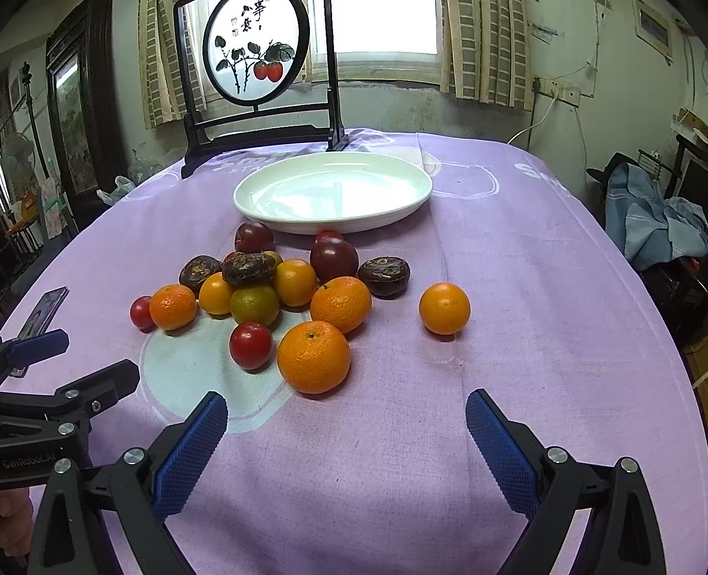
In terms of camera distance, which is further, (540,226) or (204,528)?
(540,226)

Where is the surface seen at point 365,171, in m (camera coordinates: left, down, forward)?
(-0.018, -0.184, 0.444)

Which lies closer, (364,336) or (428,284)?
(364,336)

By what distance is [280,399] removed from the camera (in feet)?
0.58

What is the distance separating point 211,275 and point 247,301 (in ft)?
0.18

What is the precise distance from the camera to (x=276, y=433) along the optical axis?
15.9 centimetres

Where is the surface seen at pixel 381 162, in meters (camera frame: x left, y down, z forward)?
(-0.044, -0.200, 0.443)

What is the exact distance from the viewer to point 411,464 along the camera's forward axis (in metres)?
0.14

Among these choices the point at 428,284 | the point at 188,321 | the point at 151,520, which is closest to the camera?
the point at 151,520

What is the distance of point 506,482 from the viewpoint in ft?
0.22

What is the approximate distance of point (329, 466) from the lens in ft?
0.47

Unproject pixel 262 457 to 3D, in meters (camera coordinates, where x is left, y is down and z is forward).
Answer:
(0.053, 0.098, 0.147)

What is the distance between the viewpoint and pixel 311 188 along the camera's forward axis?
411 mm

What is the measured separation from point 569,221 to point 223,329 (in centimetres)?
45.2

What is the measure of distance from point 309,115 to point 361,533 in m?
1.31

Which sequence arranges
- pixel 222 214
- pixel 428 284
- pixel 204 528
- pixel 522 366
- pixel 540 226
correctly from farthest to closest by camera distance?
pixel 222 214, pixel 540 226, pixel 428 284, pixel 522 366, pixel 204 528

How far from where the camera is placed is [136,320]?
21.3cm

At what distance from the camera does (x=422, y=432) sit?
0.512 ft

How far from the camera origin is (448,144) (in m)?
0.56

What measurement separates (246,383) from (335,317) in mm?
77

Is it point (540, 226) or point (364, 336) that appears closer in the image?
point (364, 336)

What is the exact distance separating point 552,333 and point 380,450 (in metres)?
0.17

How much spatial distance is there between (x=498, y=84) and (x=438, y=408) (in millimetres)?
1054
